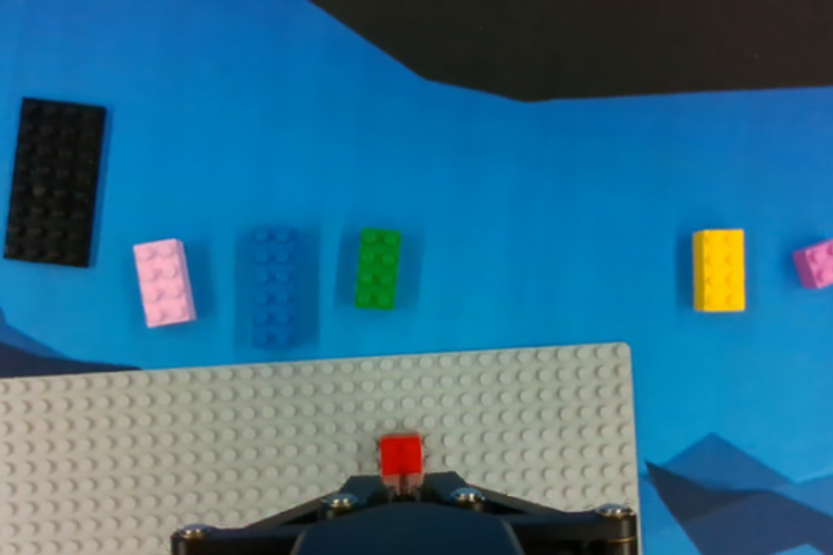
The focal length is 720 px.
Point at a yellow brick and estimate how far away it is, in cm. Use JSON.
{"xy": [717, 245], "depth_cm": 29.0}
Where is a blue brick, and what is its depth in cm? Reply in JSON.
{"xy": [272, 239], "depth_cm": 29.2}
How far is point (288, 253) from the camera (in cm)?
29.0
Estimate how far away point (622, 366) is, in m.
0.294
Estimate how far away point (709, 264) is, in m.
0.289
